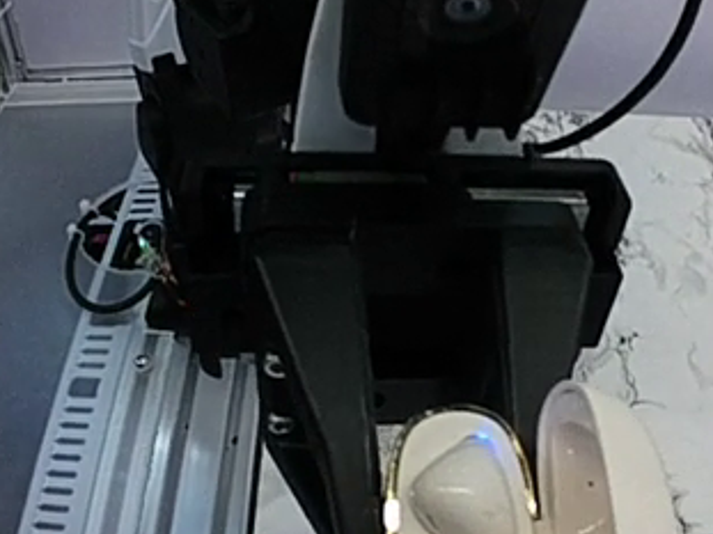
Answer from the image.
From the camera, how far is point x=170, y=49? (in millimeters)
413

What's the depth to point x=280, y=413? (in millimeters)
176

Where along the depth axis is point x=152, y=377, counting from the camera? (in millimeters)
465

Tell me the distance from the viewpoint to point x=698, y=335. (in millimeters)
474

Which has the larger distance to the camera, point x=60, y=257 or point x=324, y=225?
point x=60, y=257

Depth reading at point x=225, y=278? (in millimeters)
179

